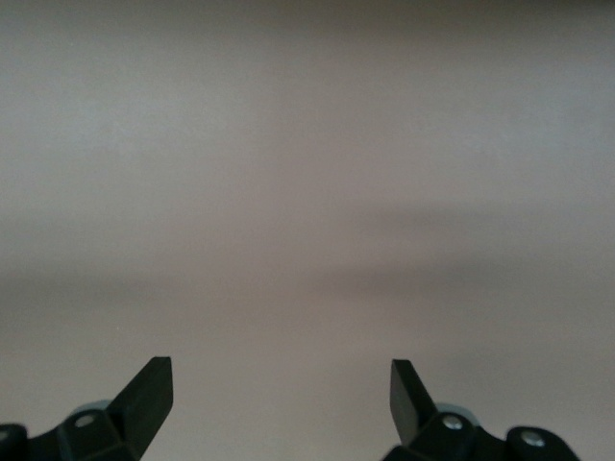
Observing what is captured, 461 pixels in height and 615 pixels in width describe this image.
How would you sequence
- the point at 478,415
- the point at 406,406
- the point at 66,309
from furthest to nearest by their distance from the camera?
the point at 478,415
the point at 66,309
the point at 406,406

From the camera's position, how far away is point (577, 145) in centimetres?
48.3

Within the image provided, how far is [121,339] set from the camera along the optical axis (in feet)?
1.691

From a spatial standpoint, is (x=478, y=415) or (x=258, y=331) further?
(x=478, y=415)

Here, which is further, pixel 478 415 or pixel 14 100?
pixel 478 415

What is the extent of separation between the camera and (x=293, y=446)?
0.555 meters

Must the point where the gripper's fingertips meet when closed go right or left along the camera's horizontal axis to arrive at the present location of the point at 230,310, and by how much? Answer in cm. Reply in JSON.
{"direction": "left", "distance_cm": 9.9}

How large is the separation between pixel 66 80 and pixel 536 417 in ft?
2.614

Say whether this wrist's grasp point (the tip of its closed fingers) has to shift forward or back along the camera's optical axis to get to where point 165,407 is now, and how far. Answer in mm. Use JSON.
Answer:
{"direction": "back", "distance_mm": 20}

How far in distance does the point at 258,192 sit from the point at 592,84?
0.448 meters

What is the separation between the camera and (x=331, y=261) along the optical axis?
1.653 feet

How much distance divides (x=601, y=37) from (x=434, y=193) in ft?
0.902

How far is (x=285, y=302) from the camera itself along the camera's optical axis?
1.682 ft

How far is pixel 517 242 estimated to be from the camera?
0.506m

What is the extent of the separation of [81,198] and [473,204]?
0.513 m

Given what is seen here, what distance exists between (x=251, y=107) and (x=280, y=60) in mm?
66

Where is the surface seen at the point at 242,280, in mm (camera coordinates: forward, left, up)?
(505, 91, -66)

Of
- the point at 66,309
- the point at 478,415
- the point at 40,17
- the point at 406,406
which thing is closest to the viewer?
the point at 406,406

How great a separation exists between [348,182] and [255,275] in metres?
0.175

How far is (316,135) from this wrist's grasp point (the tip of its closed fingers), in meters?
0.357

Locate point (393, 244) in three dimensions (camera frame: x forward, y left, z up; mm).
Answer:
(502, -113, -17)

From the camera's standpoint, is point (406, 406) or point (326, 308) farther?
point (326, 308)

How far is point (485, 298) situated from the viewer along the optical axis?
1.706 ft

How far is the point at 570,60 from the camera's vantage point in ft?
1.518

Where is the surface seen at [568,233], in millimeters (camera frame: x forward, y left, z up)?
(506, -355, -3)

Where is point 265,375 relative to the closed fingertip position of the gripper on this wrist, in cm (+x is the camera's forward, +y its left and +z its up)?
(36.9, 5.3, -14.6)

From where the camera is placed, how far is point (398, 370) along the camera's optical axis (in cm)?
13.7
